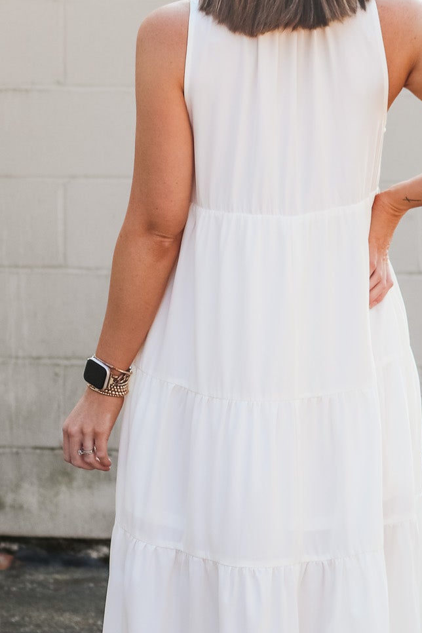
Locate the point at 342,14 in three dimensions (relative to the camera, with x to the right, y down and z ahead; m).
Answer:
(0.20, -0.45, 4.51)

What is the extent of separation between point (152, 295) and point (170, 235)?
114 mm

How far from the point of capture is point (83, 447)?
4935mm

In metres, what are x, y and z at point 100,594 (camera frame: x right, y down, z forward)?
(-0.34, 0.86, 9.35)

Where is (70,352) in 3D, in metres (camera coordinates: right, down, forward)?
(-0.45, 0.12, 9.78)

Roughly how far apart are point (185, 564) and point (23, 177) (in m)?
5.08

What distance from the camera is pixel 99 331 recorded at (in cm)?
996

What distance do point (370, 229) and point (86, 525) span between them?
17.2ft

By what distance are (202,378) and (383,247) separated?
16.6 inches

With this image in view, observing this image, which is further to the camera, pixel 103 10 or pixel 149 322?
pixel 103 10

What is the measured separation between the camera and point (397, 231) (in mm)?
9425

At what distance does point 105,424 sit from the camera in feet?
16.2

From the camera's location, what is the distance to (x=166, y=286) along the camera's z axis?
4821 millimetres

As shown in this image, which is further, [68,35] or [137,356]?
[68,35]

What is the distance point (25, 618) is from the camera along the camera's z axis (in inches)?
350

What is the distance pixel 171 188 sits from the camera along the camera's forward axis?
466cm

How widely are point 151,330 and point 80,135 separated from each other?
480 centimetres

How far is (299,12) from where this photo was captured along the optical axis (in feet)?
14.6

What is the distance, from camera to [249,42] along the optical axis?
14.9 feet

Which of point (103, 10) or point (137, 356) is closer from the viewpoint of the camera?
point (137, 356)

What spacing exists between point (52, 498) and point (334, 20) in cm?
559
